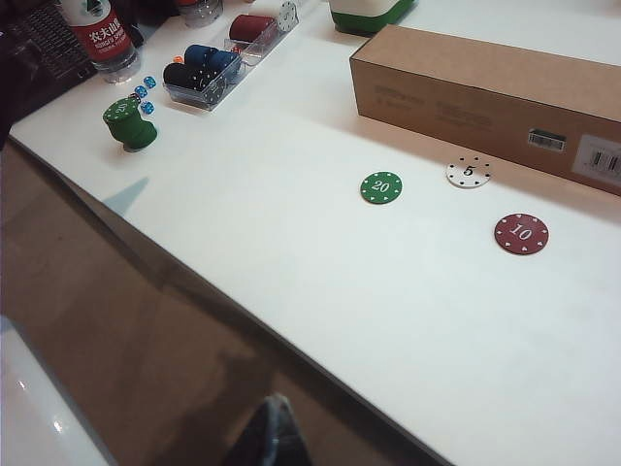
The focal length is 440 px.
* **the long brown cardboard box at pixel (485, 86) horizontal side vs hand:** right
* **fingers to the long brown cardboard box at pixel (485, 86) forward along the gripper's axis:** 12.3 in
